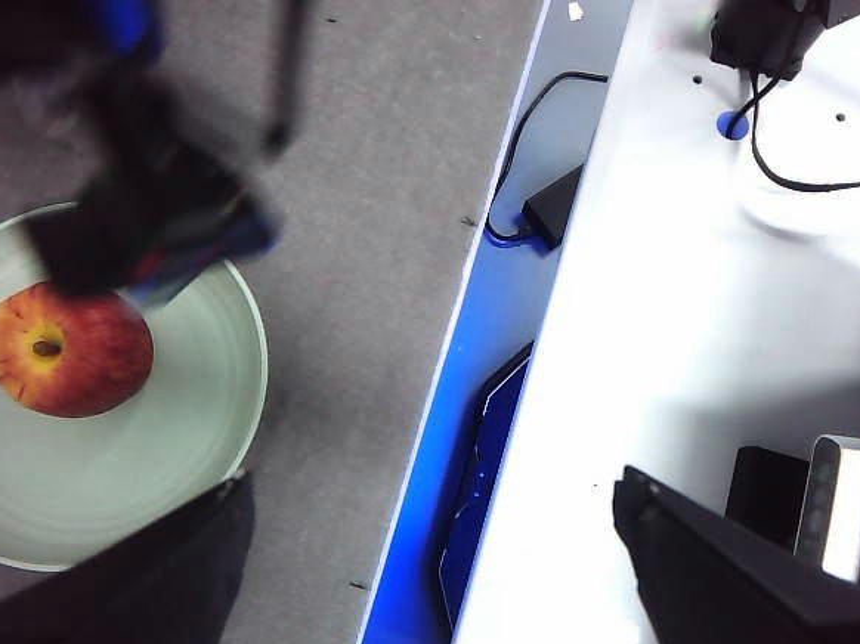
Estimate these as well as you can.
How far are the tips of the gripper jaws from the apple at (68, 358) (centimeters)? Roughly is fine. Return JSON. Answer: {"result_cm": 27}
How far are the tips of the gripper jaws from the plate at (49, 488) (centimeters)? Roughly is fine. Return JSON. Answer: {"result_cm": 31}
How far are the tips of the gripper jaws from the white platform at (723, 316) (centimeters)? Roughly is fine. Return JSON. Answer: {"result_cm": 32}
